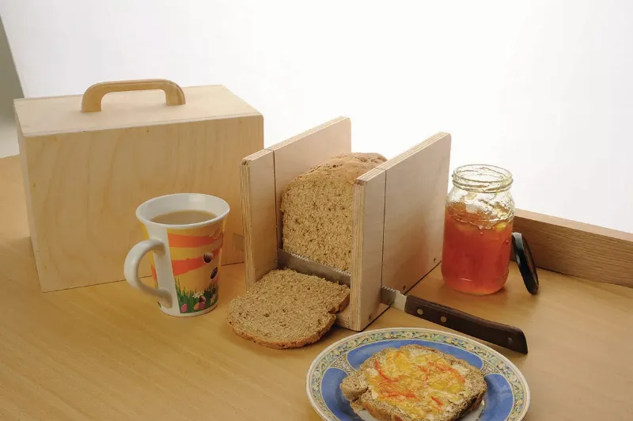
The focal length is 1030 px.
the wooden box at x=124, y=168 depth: 39 inches
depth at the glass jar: 38 inches
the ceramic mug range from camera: 37 inches
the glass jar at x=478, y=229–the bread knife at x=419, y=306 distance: 4 inches
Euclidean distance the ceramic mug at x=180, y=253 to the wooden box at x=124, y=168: 5 inches
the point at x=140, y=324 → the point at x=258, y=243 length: 5 inches
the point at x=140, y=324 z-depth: 37 inches
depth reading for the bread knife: 37 inches
